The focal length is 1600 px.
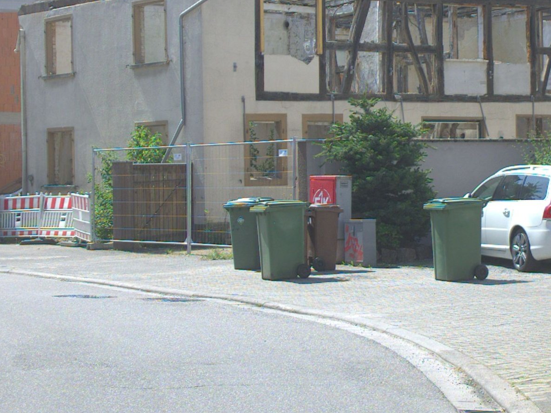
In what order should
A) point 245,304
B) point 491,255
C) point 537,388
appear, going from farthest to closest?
point 491,255 → point 245,304 → point 537,388

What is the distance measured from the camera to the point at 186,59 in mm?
32707

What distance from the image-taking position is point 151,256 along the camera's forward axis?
28.1m

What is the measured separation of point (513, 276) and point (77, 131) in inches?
759

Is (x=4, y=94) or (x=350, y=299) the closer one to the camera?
(x=350, y=299)

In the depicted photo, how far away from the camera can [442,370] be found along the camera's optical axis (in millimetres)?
12408

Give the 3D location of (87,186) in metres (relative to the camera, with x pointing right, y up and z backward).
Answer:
(-4.27, 0.45, -36.45)

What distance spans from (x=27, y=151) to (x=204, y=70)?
11846 mm

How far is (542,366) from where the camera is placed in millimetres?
12210

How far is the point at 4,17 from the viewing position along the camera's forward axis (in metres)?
42.3

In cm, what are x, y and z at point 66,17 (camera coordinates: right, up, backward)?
(-483, 434, -3703)

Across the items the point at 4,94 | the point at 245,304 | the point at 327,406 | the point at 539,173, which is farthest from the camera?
the point at 4,94

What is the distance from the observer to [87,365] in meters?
12.3

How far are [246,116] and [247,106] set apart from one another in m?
0.21

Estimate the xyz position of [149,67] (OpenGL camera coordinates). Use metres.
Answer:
(-2.66, 2.94, -34.01)

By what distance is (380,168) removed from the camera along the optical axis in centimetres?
2532

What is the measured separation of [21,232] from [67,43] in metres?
4.51

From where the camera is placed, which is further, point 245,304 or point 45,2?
point 45,2

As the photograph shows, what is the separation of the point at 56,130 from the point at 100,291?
17608 mm

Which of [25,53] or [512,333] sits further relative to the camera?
[25,53]

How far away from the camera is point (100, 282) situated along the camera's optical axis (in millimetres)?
23039

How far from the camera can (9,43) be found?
139 ft

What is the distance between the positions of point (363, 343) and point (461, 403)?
139 inches
